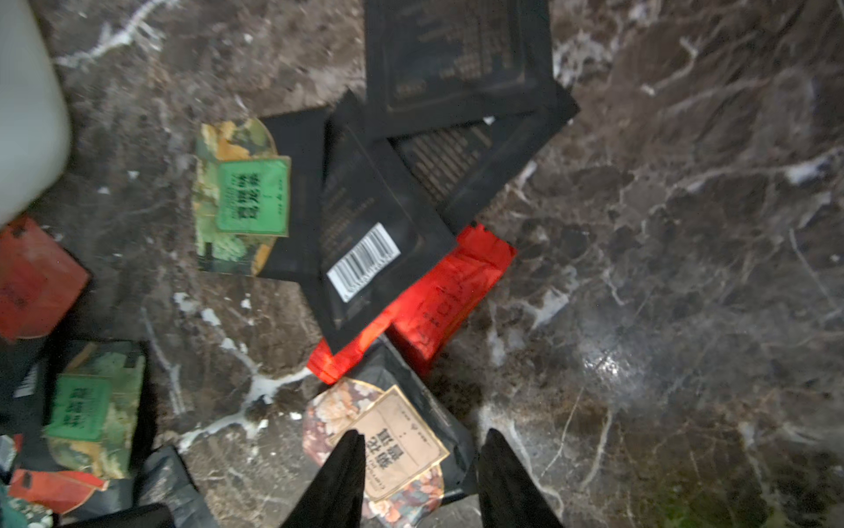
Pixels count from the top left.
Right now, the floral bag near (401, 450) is 5.6cm from the gripper tips.
